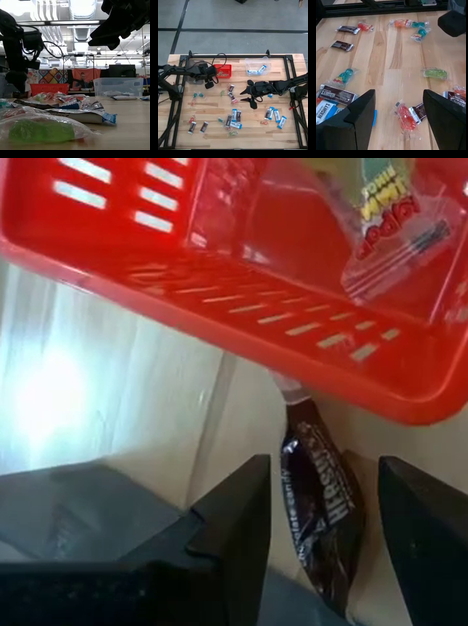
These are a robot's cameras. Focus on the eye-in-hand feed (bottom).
What's the approach-axis offset to the brown bar at (319, 514) from the fingertips? I need it in meters. Answer in JSON.

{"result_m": 0.006}

Need to align with the brown bar at (319, 514): what's my horizontal and vertical correction? I need it in meters. Answer in JSON. Use signs: + is right and up.

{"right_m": -0.001, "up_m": -0.017}

